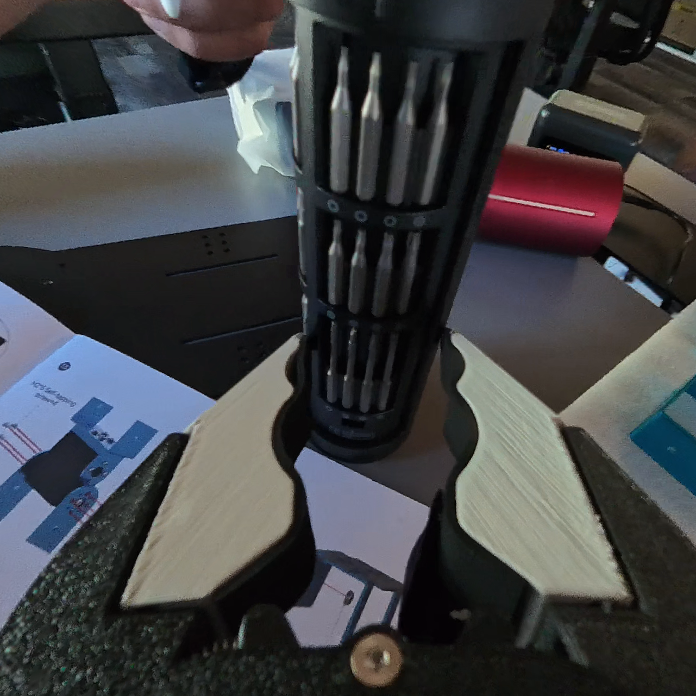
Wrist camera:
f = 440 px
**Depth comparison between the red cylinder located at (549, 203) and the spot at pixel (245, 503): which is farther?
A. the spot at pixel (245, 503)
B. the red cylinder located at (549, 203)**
B

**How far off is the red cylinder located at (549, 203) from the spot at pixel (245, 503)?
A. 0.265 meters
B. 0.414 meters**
A

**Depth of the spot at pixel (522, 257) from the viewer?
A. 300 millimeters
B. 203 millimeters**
A

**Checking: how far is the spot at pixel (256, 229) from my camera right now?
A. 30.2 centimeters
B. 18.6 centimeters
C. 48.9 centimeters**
A

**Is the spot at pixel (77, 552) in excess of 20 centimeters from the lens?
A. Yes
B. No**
B

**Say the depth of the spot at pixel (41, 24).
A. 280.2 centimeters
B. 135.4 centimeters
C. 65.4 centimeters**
C

